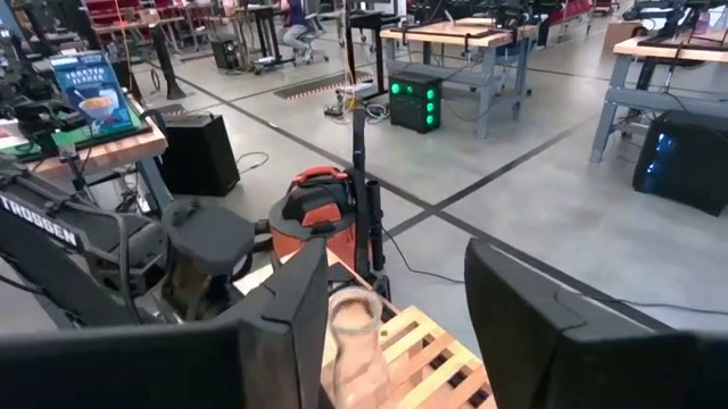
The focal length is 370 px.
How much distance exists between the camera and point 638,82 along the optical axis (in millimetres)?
2507

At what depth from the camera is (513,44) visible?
3.19m

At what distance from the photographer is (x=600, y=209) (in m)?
2.28

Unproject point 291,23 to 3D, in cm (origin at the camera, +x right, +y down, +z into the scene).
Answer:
(-105.2, -264.5, 543.7)

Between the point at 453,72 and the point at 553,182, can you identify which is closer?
the point at 553,182

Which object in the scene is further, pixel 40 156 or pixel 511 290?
pixel 40 156

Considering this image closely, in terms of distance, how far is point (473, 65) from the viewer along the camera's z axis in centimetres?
331.8

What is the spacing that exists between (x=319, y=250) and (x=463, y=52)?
359.3 centimetres

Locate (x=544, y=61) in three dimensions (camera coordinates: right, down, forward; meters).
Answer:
(2.513, -1.951, 5.099)

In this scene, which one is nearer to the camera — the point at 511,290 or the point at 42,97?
the point at 511,290

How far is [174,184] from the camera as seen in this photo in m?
2.76

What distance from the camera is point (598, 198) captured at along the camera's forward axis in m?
2.38

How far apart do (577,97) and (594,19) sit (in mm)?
3343

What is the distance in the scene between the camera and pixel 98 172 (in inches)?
57.08

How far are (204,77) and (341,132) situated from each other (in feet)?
11.27

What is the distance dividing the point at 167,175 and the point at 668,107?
3.42 m

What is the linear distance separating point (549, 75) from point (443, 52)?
198.5 centimetres

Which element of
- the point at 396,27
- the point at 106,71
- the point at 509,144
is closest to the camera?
the point at 106,71

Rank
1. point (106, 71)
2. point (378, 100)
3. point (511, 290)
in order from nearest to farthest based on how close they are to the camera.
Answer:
1. point (511, 290)
2. point (106, 71)
3. point (378, 100)

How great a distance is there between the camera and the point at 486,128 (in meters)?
3.24

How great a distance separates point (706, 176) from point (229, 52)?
19.306 feet

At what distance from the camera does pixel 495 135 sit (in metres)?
3.28

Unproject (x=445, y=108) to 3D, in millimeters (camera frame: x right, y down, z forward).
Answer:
(837, -958, 3768)
